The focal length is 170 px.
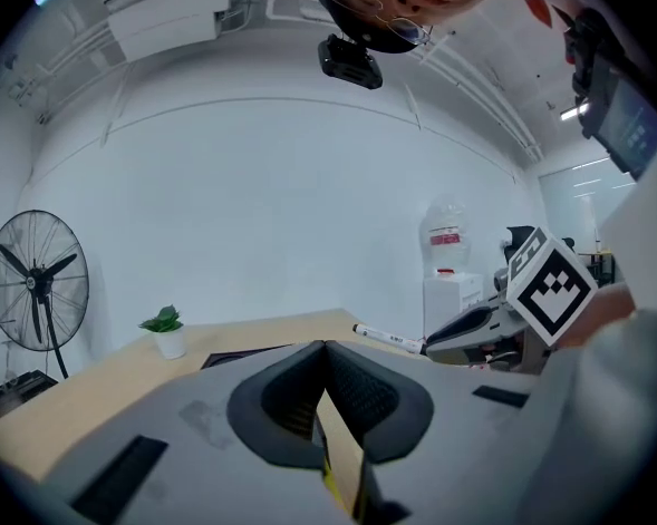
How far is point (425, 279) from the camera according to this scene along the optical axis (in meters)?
1.052

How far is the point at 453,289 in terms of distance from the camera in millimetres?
832

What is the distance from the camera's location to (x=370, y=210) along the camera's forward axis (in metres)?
0.963

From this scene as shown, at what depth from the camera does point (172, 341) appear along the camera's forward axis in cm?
35.9

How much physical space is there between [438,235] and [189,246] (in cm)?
139.8

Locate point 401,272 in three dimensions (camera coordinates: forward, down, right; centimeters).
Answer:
(101.6, 6.4, 45.5)

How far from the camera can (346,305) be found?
0.908m

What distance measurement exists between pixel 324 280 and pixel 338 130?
0.947 meters

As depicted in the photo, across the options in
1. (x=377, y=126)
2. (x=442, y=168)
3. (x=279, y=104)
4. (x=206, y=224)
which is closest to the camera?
(x=206, y=224)

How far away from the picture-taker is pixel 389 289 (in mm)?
990

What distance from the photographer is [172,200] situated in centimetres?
64.5

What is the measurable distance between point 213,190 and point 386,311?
3.885 feet

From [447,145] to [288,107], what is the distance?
1485 millimetres

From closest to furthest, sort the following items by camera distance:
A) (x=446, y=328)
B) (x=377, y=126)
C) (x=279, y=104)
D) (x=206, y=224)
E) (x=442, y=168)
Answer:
1. (x=446, y=328)
2. (x=206, y=224)
3. (x=279, y=104)
4. (x=377, y=126)
5. (x=442, y=168)

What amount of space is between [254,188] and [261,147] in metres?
0.261

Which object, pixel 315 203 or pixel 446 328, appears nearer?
pixel 446 328

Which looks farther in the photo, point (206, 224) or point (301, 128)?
point (301, 128)

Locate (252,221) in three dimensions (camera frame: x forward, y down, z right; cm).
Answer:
(77.3, -20.5, -37.5)

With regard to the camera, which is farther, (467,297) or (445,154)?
(445,154)

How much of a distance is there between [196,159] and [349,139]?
36.30 inches

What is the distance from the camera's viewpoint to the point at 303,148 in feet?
2.791

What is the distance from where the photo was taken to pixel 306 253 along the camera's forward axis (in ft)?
2.787

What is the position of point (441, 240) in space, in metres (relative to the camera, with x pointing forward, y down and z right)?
(0.928, -0.134, 0.692)
